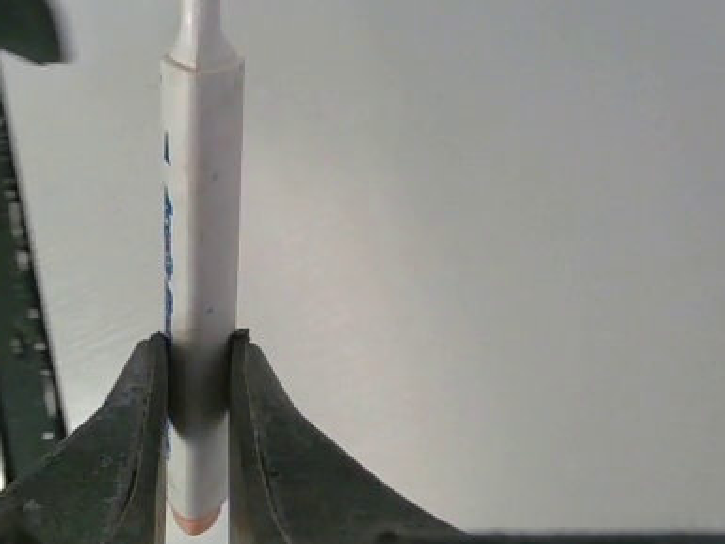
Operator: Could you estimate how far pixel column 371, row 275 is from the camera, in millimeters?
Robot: 321
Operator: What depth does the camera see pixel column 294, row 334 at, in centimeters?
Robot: 33
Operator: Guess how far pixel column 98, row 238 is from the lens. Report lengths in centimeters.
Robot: 39
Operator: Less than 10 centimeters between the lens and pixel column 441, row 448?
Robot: No
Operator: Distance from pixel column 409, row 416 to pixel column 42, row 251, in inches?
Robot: 9
